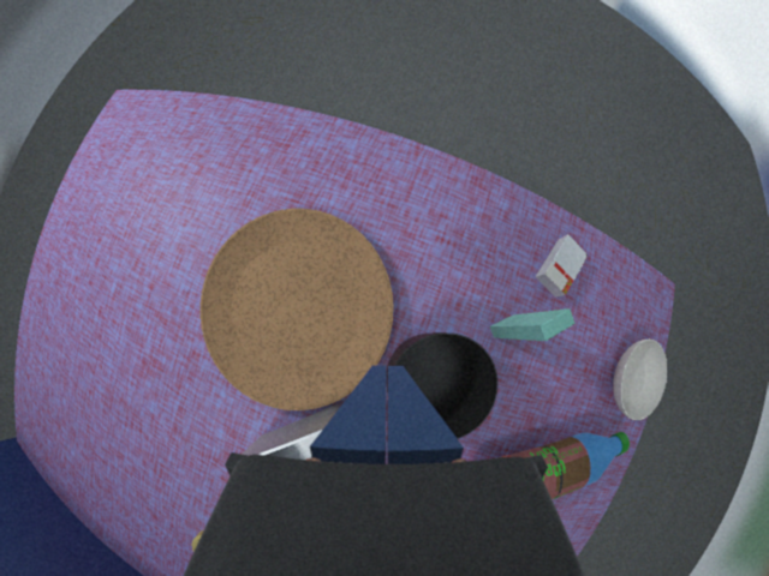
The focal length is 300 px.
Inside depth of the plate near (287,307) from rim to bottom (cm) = 1.4
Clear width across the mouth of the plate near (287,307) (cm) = 20.2
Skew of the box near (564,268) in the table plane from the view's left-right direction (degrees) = 50
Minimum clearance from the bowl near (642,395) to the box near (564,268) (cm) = 12.1
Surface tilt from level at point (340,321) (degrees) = 0
